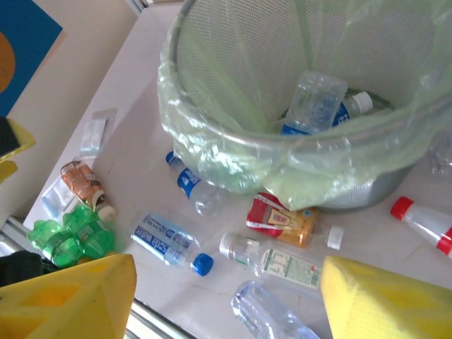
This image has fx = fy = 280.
Which side of the green bottle at (57, 243) is the blue-lettered bottle at (156, 233) on, right or left? right
If you trim the photo inward from its right edge, which gets cut off first, the red-labelled bottle at (432, 224) or the green bottle at (57, 243)? the red-labelled bottle
If the image were rotated 90 degrees counterclockwise, would the blue-lettered bottle at (156, 233) be above or below the red-labelled bottle at (432, 224)? below
